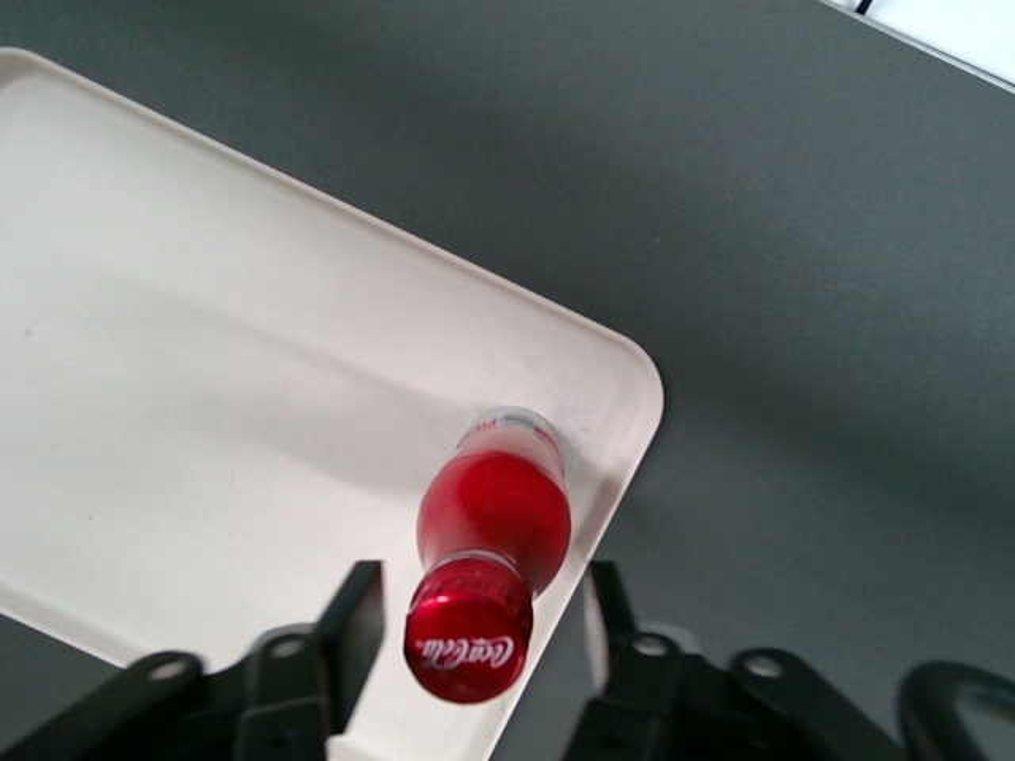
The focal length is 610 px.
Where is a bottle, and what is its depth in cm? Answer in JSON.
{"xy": [495, 514], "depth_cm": 17.4}
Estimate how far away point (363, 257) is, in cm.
30.6
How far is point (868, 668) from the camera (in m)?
0.322
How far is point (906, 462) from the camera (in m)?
0.312
